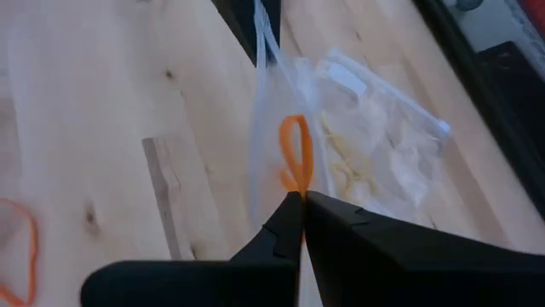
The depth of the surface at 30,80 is 240 millimeters.
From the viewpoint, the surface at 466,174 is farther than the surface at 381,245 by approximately 235 millimeters.
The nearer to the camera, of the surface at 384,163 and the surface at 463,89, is the surface at 384,163.
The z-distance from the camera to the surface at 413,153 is 284 millimeters.
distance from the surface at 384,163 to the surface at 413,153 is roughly 37 millimeters
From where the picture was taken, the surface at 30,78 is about 241 millimeters away.
